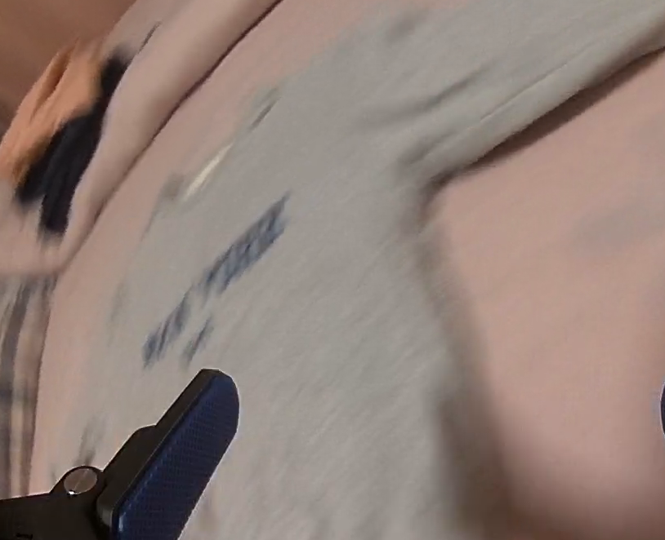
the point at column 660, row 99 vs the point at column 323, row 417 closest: the point at column 660, row 99
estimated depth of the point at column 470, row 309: 21.2 centimeters
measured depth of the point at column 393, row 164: 27.7 centimeters
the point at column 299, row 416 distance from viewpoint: 25.7 centimeters
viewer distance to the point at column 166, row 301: 45.1 centimeters
